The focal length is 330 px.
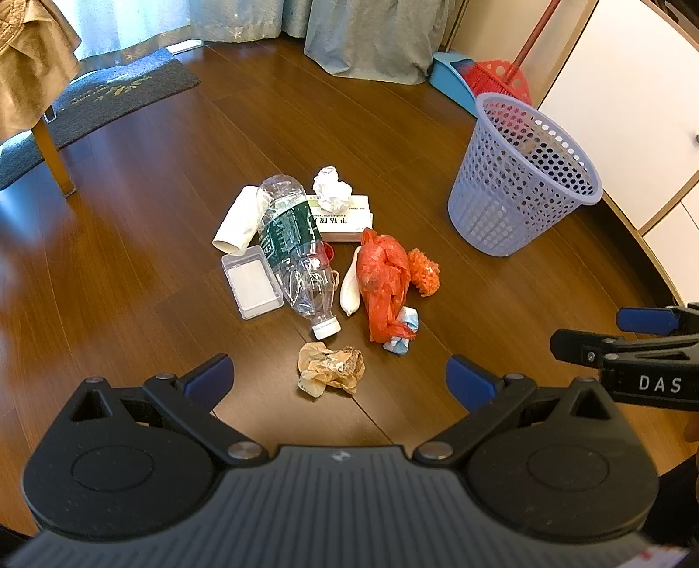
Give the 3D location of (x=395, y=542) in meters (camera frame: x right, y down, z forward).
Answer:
(0.007, 0.039, 0.039)

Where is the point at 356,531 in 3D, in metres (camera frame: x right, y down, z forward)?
(0.001, 0.039, 0.042)

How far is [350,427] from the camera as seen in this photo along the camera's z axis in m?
0.362

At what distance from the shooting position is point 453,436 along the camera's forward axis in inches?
2.66

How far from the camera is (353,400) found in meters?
0.379

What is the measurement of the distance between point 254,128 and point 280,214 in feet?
0.968

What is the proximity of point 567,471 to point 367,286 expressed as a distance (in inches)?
14.09

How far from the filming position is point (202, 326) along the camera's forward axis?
1.248 ft

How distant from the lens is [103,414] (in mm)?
72

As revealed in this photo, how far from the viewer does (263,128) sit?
1.851 feet

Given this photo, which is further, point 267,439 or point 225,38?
point 225,38

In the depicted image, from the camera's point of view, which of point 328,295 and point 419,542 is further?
point 328,295

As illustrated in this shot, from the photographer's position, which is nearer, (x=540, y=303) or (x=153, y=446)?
(x=153, y=446)

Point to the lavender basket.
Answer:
(524, 184)

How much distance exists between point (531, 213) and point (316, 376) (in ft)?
1.166

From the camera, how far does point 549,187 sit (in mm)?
326

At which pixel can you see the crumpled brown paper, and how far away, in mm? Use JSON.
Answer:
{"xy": [330, 368], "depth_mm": 361}

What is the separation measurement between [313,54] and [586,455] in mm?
994

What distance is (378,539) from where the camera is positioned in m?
0.040
